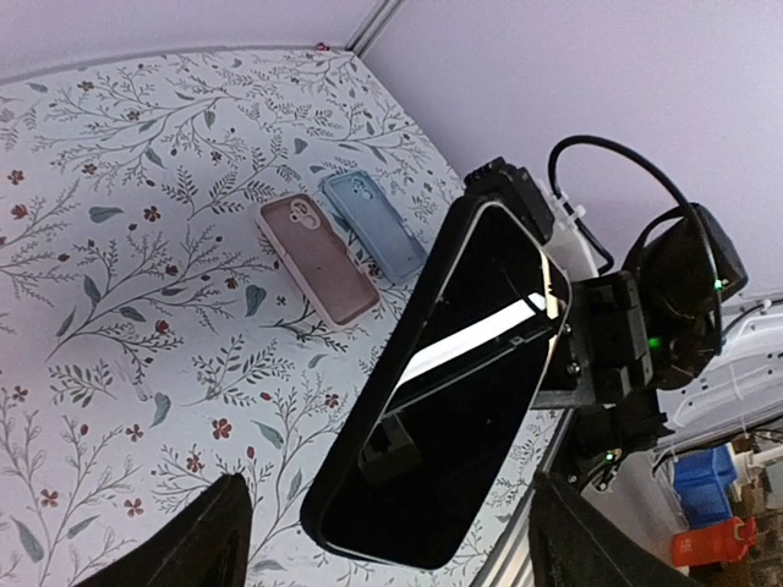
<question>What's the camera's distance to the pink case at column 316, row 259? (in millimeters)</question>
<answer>419 mm</answer>
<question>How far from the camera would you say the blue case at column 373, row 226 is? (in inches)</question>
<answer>19.4 in</answer>
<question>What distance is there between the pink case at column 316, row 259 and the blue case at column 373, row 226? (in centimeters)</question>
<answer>10.3 cm</answer>
